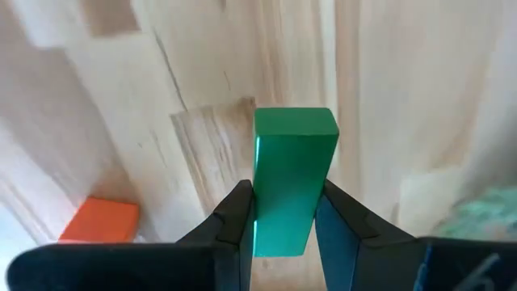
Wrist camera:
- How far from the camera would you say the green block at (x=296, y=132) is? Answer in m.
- approx. 0.077 m
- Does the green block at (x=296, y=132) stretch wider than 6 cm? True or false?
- false
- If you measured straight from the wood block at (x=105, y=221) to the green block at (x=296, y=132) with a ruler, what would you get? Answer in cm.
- approx. 11.7 cm
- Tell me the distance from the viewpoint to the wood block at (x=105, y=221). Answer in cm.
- approx. 13.6 cm
